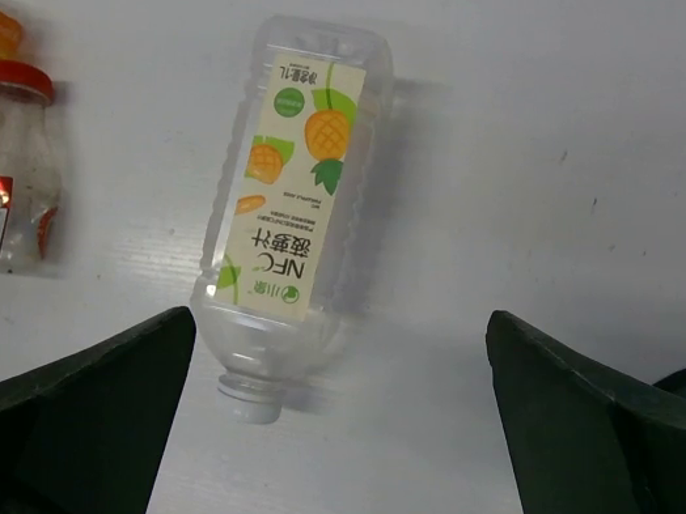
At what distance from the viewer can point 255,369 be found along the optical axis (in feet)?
0.94

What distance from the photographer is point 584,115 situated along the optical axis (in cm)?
32.7

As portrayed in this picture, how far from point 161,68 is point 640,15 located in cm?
33.1

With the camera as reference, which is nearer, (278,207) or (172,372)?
(172,372)

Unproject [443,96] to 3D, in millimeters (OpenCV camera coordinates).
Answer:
(67, -108, 343)

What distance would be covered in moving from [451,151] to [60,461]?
29.7 centimetres

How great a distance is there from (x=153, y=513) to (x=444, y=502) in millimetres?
196

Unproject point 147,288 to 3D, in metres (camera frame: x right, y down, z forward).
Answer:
(-0.137, 0.022, 0.364)

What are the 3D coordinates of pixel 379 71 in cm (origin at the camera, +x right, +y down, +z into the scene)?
(2.0, -10.5, 28.8)

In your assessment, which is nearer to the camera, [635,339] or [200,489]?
[635,339]

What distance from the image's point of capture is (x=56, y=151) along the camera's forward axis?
1.261ft

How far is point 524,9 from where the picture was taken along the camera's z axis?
1.113 ft

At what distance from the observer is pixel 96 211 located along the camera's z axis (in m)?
0.38

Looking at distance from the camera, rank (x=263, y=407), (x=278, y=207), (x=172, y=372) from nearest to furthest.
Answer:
1. (x=172, y=372)
2. (x=278, y=207)
3. (x=263, y=407)

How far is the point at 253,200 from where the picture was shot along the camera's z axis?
27.3cm

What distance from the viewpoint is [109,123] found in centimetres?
37.9

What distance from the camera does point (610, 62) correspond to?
0.33m

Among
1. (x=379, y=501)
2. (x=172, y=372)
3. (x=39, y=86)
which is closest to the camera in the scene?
(x=172, y=372)

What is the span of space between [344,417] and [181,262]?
0.15m

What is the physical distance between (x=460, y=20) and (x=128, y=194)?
262 millimetres

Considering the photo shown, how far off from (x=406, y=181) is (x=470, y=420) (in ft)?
0.53

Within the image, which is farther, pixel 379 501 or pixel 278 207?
pixel 379 501

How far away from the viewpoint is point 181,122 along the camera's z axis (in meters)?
0.37
